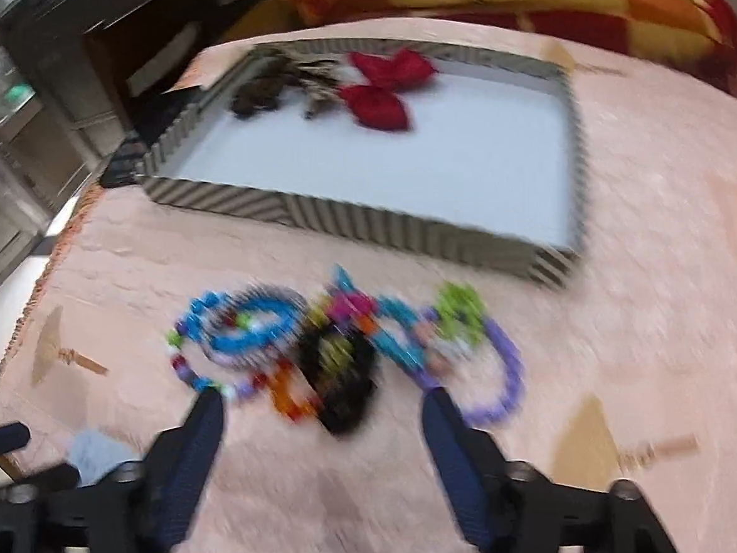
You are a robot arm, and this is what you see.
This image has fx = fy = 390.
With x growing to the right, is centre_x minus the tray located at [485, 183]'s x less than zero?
Yes
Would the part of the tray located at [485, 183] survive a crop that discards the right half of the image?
No
